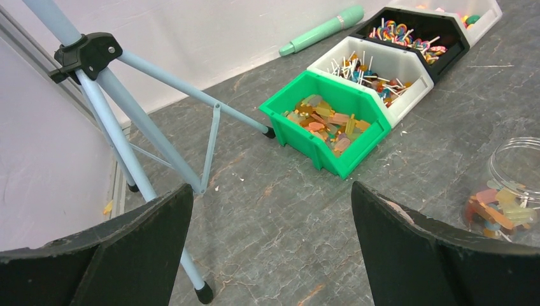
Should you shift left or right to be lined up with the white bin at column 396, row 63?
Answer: Right.
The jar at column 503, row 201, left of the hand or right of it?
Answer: Right.
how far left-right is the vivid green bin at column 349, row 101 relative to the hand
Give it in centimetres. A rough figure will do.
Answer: 13 centimetres right.
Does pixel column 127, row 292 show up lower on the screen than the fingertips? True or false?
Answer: True.
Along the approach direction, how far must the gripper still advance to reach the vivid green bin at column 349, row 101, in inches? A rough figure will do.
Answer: 11 inches.
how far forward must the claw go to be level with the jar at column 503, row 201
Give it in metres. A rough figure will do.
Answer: 0.07 metres.
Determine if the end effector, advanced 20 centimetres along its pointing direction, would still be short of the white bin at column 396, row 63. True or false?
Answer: True.
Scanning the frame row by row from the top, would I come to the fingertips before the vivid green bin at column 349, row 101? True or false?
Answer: False.
